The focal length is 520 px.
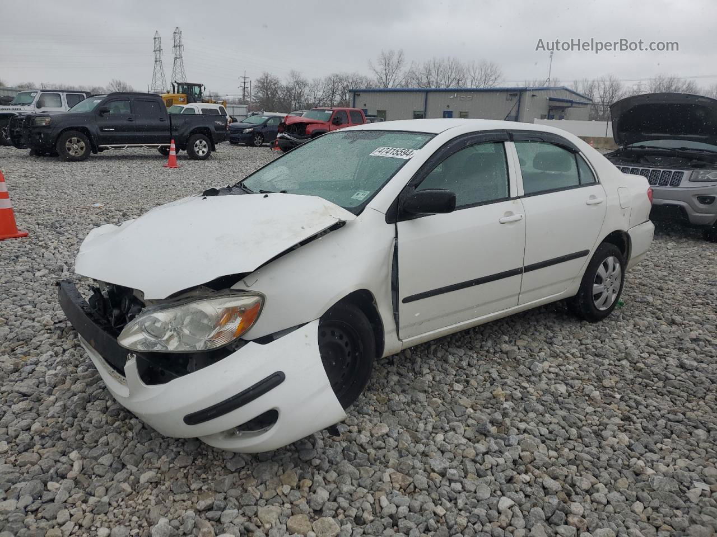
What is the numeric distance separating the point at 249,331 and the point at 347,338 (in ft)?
1.83

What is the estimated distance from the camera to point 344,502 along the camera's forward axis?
2.23 meters

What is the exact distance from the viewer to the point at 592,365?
350cm

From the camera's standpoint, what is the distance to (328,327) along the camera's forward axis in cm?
248

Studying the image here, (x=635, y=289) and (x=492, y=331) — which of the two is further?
(x=635, y=289)

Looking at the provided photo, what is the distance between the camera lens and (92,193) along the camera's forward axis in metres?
9.12

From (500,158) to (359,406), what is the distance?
1792mm

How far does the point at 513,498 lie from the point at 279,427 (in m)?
1.07

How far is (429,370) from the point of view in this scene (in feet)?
10.9

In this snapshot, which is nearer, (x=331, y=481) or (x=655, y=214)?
(x=331, y=481)

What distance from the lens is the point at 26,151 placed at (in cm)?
1500

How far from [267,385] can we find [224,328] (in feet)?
0.96

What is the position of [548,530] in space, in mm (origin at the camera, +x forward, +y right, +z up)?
(2133, 775, -1067)

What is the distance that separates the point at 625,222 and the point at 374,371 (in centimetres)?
235

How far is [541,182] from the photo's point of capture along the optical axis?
3.55 m

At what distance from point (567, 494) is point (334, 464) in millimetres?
1055

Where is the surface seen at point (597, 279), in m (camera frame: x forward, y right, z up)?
(3.99, 1.82, -0.08)

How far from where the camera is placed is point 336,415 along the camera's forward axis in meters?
2.24

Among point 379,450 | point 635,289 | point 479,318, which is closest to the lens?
point 379,450

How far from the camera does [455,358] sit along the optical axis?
3.50 meters

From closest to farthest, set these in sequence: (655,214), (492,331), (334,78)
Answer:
(492,331) → (655,214) → (334,78)

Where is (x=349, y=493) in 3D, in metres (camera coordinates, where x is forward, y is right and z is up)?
(2.29, -0.04, -0.98)

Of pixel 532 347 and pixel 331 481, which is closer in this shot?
pixel 331 481
